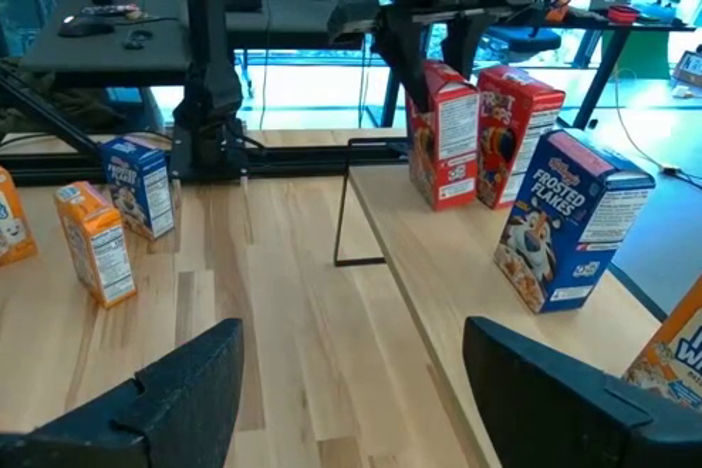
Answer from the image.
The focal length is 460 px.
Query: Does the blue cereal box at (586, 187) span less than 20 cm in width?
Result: Yes
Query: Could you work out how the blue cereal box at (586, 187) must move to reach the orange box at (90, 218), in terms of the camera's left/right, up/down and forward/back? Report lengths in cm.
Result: Left by 40.8 cm, then down by 0.8 cm, then forward by 15.9 cm
